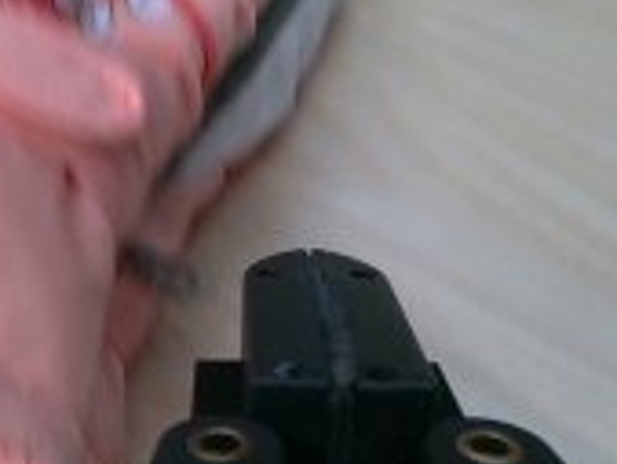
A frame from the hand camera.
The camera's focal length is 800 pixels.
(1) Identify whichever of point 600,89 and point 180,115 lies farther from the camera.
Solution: point 600,89
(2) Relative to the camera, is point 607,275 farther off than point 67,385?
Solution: yes
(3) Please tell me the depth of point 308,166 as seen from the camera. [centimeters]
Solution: 21.9 cm
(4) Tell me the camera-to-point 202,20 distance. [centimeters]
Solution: 19.0 cm
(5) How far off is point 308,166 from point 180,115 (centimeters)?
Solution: 4.8 cm
